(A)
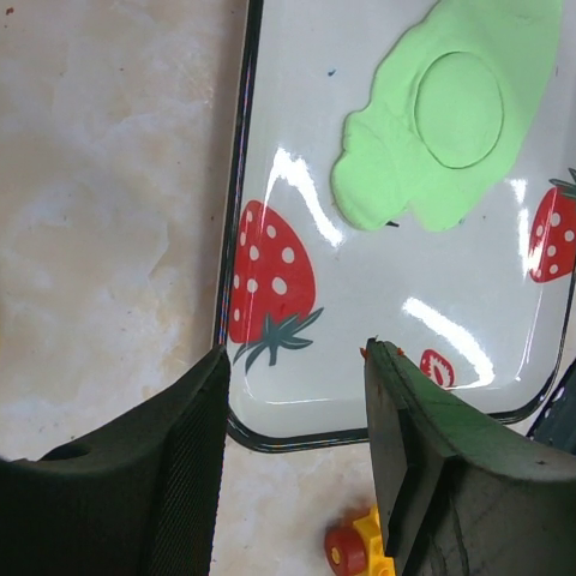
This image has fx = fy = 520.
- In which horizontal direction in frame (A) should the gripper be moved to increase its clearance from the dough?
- Left
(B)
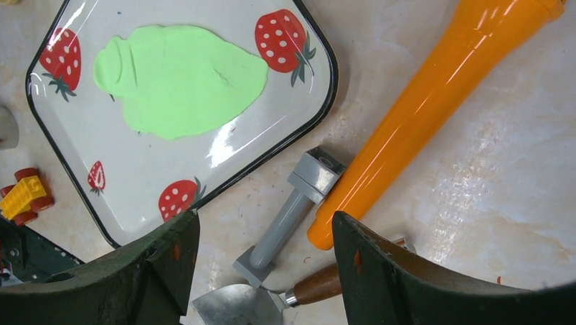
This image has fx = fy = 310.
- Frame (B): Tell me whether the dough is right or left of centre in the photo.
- Left
